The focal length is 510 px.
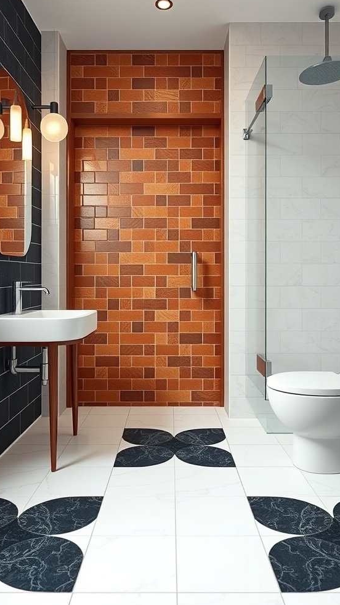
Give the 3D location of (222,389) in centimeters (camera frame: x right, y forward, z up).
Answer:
(40, 386, -66)

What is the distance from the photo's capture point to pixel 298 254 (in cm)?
290

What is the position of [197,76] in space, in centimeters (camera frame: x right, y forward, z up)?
(21, 382, 169)

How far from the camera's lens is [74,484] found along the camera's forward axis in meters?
2.35

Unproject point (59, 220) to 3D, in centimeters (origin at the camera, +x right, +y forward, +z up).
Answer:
(-78, 358, 57)

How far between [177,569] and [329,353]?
1.65m

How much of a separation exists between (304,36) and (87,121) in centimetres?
163

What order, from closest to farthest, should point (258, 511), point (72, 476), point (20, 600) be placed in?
point (20, 600), point (258, 511), point (72, 476)

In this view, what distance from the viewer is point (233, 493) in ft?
7.35

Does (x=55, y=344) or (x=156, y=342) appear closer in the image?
(x=55, y=344)

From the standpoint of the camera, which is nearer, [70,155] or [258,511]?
[258,511]

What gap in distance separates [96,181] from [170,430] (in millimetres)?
1948

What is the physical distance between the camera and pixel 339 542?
1.82 m

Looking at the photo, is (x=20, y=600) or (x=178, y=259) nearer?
(x=20, y=600)

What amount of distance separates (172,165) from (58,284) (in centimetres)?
126

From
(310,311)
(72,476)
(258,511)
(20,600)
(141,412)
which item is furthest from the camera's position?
(141,412)

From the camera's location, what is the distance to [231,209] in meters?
3.48

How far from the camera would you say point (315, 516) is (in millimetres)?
2015

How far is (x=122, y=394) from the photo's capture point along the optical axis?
154 inches

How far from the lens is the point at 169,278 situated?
12.8ft

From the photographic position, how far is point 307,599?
1.48 meters

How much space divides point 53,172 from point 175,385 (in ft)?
5.93

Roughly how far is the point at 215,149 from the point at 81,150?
103 centimetres
